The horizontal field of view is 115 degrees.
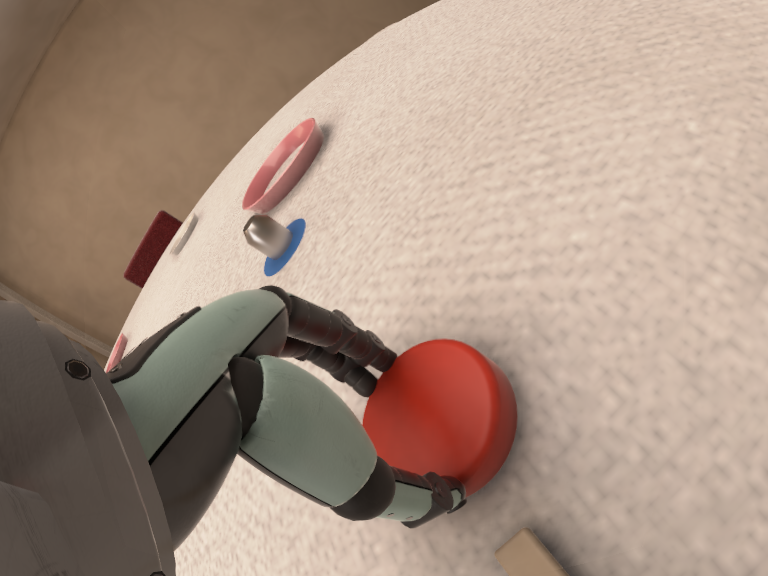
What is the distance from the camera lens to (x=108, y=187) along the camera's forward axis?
3447 mm

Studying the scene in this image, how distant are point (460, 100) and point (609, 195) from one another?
186mm

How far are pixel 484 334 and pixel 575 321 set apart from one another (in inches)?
1.72

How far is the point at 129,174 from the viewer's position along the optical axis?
3.489 metres

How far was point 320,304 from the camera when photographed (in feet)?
0.936

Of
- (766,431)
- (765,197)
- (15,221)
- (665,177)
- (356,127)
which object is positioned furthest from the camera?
(15,221)

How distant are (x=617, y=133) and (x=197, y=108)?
4334 mm

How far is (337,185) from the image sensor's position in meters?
0.379

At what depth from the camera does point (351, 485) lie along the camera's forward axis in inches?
3.08

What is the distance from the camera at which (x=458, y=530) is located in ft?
0.423

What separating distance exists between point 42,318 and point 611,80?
5.548 metres

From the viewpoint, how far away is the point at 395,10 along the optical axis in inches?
142.36

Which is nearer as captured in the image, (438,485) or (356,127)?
(438,485)

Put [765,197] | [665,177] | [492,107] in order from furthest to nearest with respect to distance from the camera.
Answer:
[492,107] > [665,177] > [765,197]

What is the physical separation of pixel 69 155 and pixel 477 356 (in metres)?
4.837

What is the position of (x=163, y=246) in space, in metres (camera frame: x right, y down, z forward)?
(-1.092, -0.206, 1.670)

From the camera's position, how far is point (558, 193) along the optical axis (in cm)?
17.7

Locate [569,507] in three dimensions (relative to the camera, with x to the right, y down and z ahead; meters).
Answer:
(0.064, 0.076, 0.106)

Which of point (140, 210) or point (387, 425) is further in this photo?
point (140, 210)

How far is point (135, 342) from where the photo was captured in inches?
37.19

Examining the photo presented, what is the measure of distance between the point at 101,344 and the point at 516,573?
5.476 metres

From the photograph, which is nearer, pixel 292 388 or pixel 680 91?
pixel 292 388

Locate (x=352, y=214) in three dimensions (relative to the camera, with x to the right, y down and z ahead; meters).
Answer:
(-0.027, -0.063, 0.322)
